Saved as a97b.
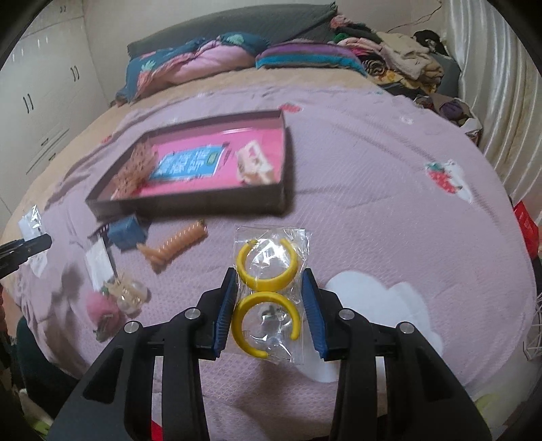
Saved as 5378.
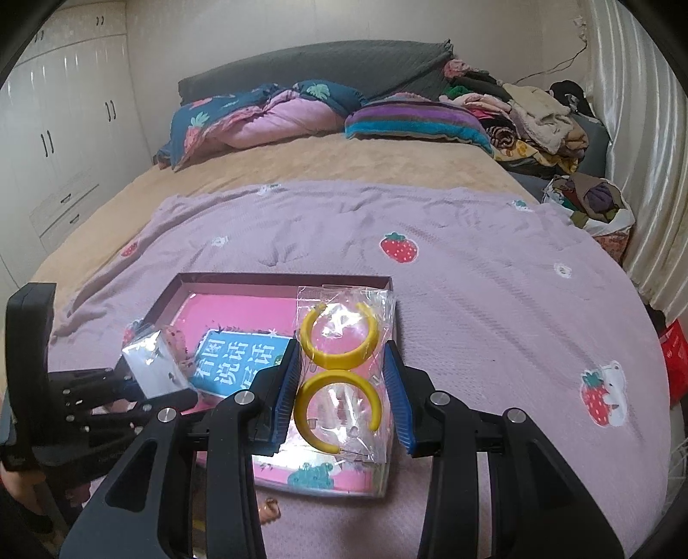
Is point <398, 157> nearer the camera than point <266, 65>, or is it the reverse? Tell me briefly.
Depth-wise, of point <398, 157> and point <266, 65>, the nearer is point <398, 157>.
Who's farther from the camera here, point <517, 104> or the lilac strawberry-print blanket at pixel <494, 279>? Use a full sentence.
Comparing point <517, 104> with the lilac strawberry-print blanket at pixel <494, 279>, the object at greater depth is point <517, 104>.
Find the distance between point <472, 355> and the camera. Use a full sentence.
In this image, the depth of point <472, 355> is roughly 241 millimetres.
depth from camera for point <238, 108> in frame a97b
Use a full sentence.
The range from the camera to point <238, 108> in frame a97b is 452 millimetres.
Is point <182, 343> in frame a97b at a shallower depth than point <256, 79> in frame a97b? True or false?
true
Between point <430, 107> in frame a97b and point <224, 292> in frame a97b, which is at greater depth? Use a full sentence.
Between point <430, 107> in frame a97b and point <224, 292> in frame a97b, the one lying at greater depth is point <430, 107> in frame a97b.
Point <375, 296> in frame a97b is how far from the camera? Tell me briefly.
Point <375, 296> in frame a97b sits 153 millimetres from the camera.
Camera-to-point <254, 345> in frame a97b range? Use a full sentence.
The camera depth at point <254, 345> in frame a97b is 99 millimetres.
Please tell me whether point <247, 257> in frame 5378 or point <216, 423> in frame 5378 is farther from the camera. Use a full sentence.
As for point <247, 257> in frame 5378 and point <216, 423> in frame 5378, the farther away is point <247, 257> in frame 5378.
